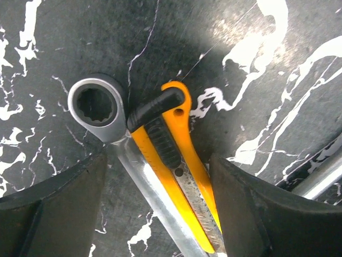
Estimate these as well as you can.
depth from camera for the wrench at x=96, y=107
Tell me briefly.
The depth of the wrench at x=96, y=107 is 13.9 cm.
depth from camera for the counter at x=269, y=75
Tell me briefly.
The depth of the counter at x=269, y=75 is 12.7 cm.
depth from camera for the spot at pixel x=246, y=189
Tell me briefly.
The depth of the spot at pixel x=246, y=189 is 8.8 cm.
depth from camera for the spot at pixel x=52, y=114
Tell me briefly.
The depth of the spot at pixel x=52, y=114 is 14.3 cm.
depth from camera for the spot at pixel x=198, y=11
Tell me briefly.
The depth of the spot at pixel x=198, y=11 is 11.4 cm.
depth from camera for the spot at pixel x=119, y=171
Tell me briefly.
The depth of the spot at pixel x=119, y=171 is 16.0 cm.
